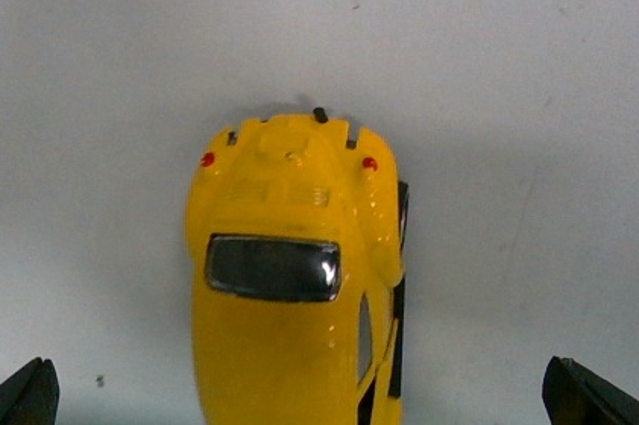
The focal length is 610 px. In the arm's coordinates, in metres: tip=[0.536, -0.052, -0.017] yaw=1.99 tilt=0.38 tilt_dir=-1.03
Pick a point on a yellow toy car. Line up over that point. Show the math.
Yellow toy car: at (295, 207)
Where the gripper would land: (302, 332)
Gap right in the image: about -0.006 m
Gap up in the image: about 0.020 m
Image right, in the arm's axes = (cos(yaw), sin(yaw)) = (cos(1.99), sin(1.99)) = (-0.407, 0.913)
Image up, in the arm's axes = (-sin(yaw), cos(yaw)) = (-0.913, -0.407)
Move = gap right * image right + gap up * image up = -0.006 * (-0.407, 0.913) + 0.020 * (-0.913, -0.407) = (-0.016, -0.014) m
Target = tip + move = (0.536, -0.052) + (-0.016, -0.014) = (0.520, -0.066) m
Distance to move = sqrt((-0.016)^2 + (-0.014)^2) = 0.021 m
Lined up already (within 0.02 m)? 0.021 >= 0.02, so no
